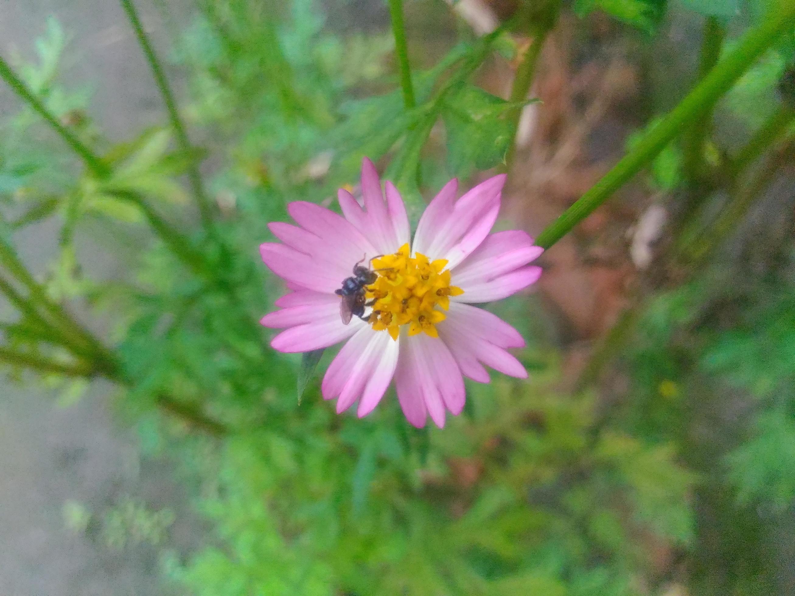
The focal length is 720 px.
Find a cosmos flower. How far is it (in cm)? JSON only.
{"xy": [401, 295], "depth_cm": 6.7}
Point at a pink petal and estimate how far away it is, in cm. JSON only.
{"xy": [315, 248], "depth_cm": 6.7}
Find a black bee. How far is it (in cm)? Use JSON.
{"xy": [355, 292], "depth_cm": 6.8}
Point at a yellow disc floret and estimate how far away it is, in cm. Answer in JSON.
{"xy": [409, 292], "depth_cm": 6.7}
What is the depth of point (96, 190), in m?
0.085
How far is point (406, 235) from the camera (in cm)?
6.8
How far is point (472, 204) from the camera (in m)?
0.064
